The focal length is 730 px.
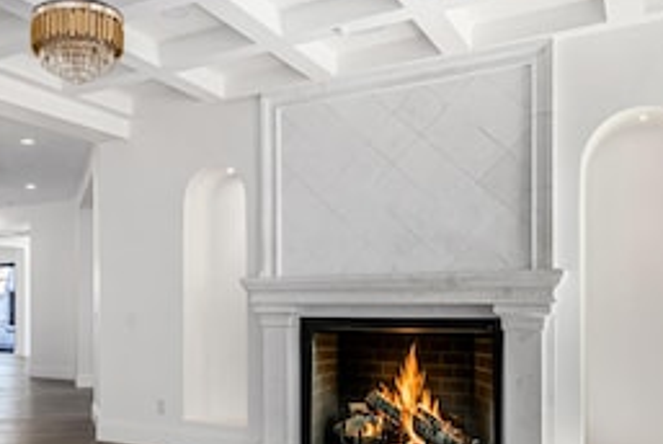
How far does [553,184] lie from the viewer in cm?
488

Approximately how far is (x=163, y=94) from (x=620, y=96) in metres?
3.25

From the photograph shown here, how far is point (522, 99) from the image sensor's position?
5.06 m

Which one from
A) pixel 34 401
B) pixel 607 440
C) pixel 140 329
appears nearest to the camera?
pixel 607 440

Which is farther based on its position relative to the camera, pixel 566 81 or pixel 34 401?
pixel 34 401

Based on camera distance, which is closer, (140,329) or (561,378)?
(561,378)

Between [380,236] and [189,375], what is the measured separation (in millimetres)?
2010

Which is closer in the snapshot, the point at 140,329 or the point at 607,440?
the point at 607,440

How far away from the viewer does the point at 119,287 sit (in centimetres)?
621

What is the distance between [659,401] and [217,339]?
329 centimetres

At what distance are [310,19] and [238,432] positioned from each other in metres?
3.10

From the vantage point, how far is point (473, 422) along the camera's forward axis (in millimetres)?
5157

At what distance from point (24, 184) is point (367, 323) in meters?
6.95

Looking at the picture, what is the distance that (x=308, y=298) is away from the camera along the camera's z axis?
5354 millimetres

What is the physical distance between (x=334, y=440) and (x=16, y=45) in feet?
11.6

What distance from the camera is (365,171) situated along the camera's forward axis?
17.8ft

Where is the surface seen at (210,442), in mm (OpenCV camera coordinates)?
(-983, 1794, 5705)

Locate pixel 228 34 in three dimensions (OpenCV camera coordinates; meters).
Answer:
(-0.71, -1.21, 4.88)

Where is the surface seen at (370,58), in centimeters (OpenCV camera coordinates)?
(21, -112, 543)

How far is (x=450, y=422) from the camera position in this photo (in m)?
5.24

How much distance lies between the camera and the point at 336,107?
18.3 feet

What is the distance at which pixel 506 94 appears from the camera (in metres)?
5.10

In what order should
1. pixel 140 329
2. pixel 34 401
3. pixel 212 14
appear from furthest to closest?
1. pixel 34 401
2. pixel 140 329
3. pixel 212 14
